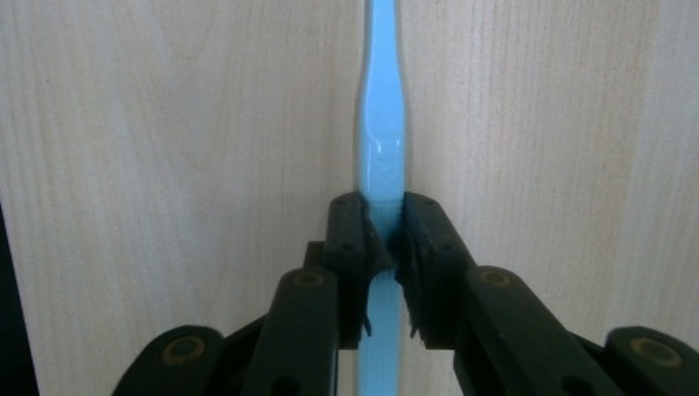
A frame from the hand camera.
[request] distance camera the point at (406, 32)
Reply in plain English.
[reply] 98 millimetres, roughly.
[request] distance camera the point at (460, 279)
Reply in plain English.
[reply] 75 millimetres, roughly.
[request] distance camera the point at (620, 353)
Reply in plain English.
[reply] 55 millimetres, roughly.
